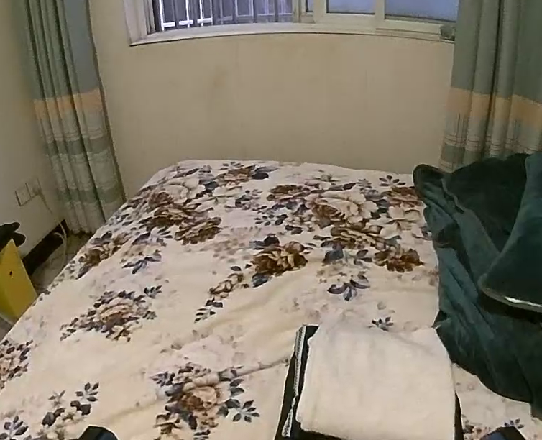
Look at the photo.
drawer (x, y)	no drawer in view
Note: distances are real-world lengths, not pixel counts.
straight-line distance point [200, 371] to point [125, 70]	4.6 feet
bed (x, y)	[224, 330]
point [150, 164]/point [179, 172] farther from lens	point [150, 164]
